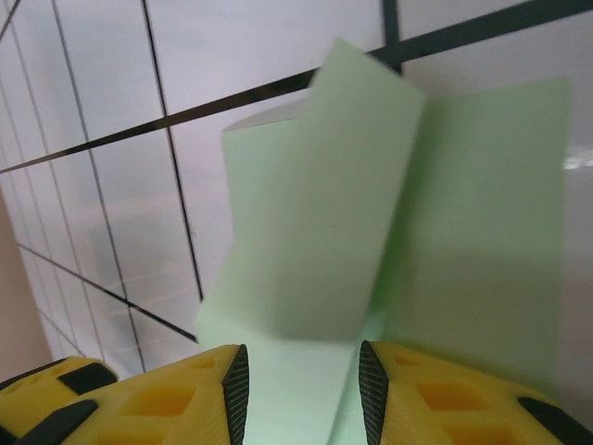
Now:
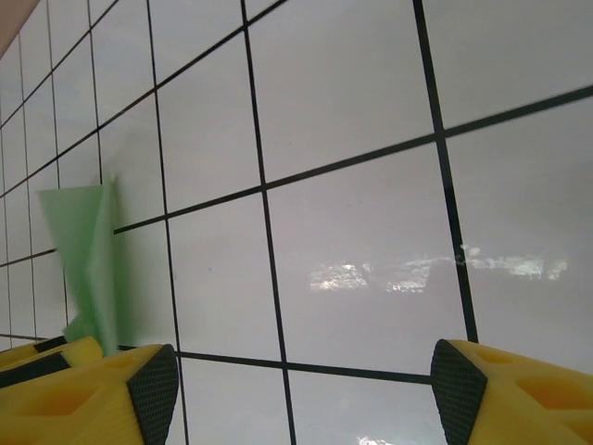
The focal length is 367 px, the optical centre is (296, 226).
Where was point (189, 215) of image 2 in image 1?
[206, 122]
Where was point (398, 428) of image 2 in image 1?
out of view
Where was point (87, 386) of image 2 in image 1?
on the gripper
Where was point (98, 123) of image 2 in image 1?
out of view
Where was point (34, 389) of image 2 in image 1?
on the gripper
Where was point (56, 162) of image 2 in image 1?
[11, 26]
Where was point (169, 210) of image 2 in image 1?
[170, 110]
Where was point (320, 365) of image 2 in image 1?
out of view
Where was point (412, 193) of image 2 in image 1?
out of view
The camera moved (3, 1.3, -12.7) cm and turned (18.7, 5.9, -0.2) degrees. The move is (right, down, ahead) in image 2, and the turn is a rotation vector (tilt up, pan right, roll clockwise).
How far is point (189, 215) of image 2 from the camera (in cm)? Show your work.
Match in image 1: (206, 122)
Lens distortion: small
Without the rotation = (206, 122) rotated by (-18.7, -5.9, 0.2) degrees = (169, 243)
Parallax in y = 243 - 215 = 28 px
Pixels from centre = 243 - 226 = 17 px
Depth = (focal length * move down - pixels from centre * move ahead) / parallax = (367 * 1.3 - 17 * (-12.7)) / 28 = (477.1 - (-215.9)) / 28 = 693 / 28 = 24.8 cm
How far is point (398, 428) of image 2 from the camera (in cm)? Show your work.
Match in image 1: out of view, so can't triangulate
Estimated depth: about 16.2 cm
